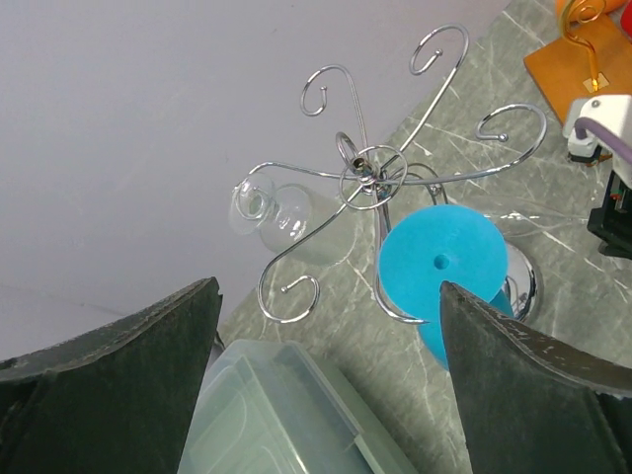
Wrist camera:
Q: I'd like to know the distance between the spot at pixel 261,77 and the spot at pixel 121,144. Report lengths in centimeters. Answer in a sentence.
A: A straight line from the spot at pixel 261,77 to the spot at pixel 121,144 would be 20.5 cm long.
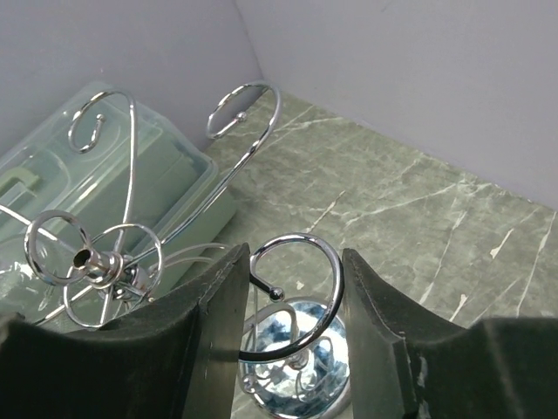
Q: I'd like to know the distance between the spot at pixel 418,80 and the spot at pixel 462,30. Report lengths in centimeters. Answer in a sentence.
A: A straight line from the spot at pixel 418,80 to the spot at pixel 462,30 would be 9.9 cm long.
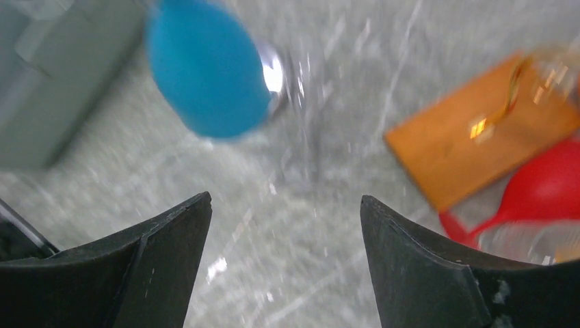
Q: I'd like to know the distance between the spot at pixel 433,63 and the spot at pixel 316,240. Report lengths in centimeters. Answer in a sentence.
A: A straight line from the spot at pixel 433,63 to the spot at pixel 316,240 would be 30.1 cm long.
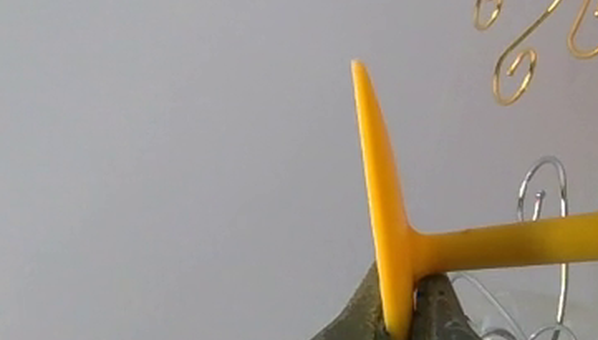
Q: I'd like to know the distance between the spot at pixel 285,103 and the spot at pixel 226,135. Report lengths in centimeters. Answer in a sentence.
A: A straight line from the spot at pixel 285,103 to the spot at pixel 226,135 would be 6.3 cm long.
